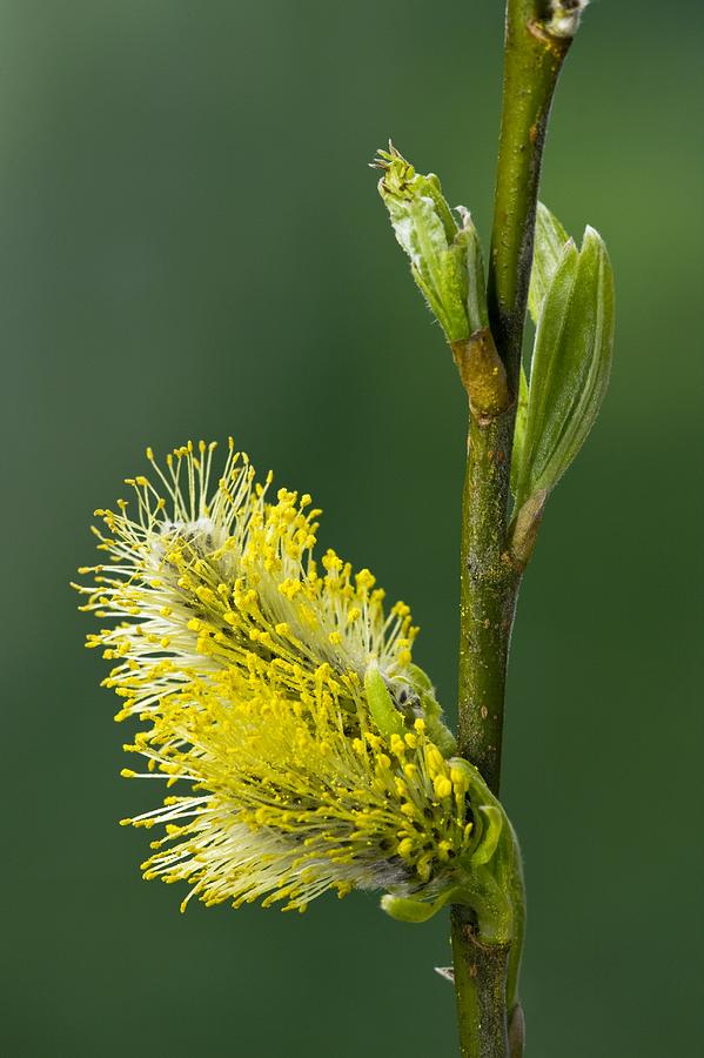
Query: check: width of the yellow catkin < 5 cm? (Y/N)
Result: Y.
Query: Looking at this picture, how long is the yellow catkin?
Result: About 3.5 cm.
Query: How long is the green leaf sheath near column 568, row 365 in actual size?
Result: Best guess, 1.9 cm.
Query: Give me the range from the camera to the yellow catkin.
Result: About 14.0 cm from the camera.
